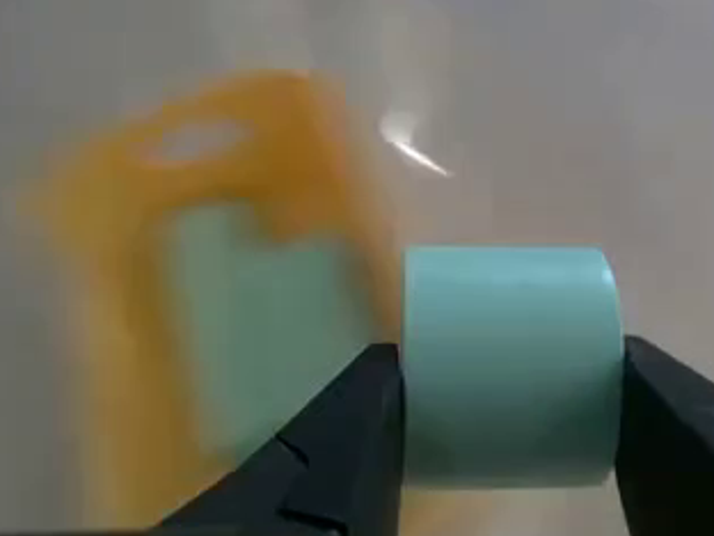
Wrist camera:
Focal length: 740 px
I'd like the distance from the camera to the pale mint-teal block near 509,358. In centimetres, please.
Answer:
9.7 cm
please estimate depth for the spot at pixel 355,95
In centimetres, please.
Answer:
29.1 cm
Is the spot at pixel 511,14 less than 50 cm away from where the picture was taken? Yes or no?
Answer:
yes
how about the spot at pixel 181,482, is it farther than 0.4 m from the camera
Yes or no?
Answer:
no
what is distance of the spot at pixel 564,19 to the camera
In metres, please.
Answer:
0.278 m
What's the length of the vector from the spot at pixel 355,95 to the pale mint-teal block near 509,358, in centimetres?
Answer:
21.0 cm
